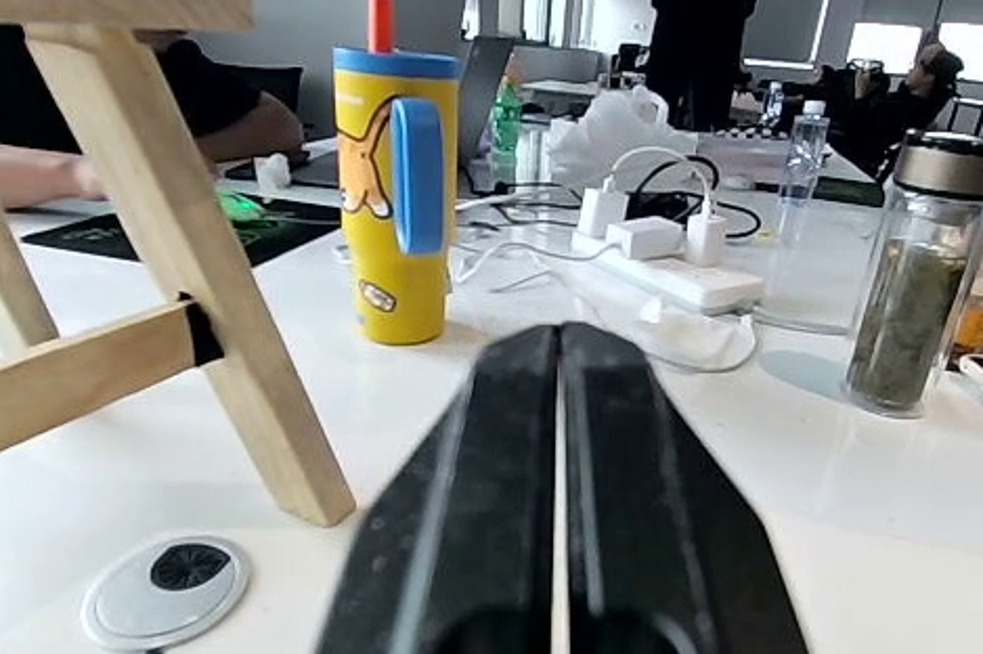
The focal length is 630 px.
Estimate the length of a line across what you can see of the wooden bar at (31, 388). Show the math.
Actual size ~ 2.4 cm
Opposite edges: (18, 356), (49, 429)
Size in the image = sqrt((49 - 18)**2 + (429 - 356)**2) = 79 px
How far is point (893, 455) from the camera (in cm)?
39.3
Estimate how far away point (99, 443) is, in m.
0.350
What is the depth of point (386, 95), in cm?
41.7
